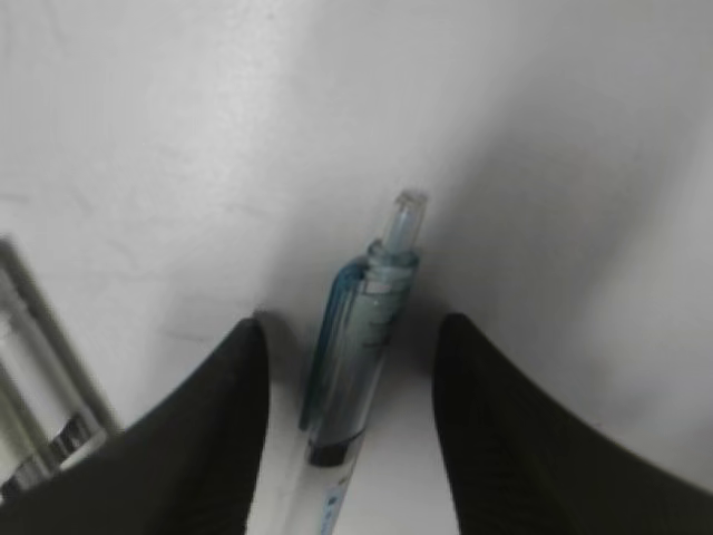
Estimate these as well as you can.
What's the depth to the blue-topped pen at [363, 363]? 11.4cm
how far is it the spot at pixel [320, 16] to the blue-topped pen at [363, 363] 6.7cm
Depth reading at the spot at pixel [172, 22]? 9.5cm
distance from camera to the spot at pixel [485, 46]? 9.3cm
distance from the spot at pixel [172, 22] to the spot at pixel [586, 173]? 7.7cm
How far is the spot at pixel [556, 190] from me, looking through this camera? 10.0cm
